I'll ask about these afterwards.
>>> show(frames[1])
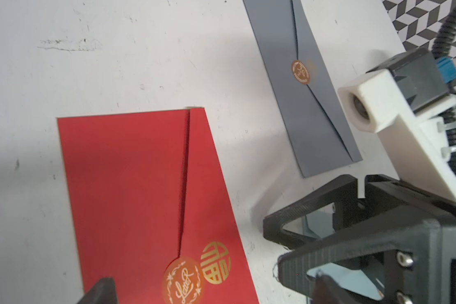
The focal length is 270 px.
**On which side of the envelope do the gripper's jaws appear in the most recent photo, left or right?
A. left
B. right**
B

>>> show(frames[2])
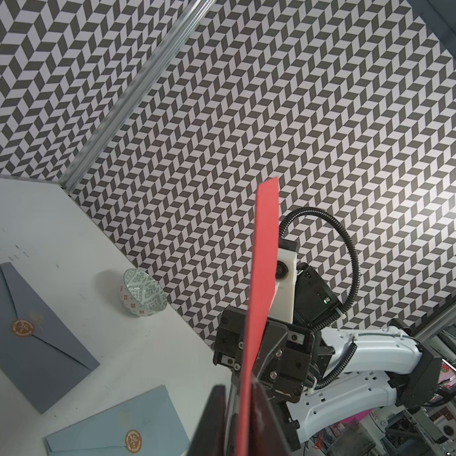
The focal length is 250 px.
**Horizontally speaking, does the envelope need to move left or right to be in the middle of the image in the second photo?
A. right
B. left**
A

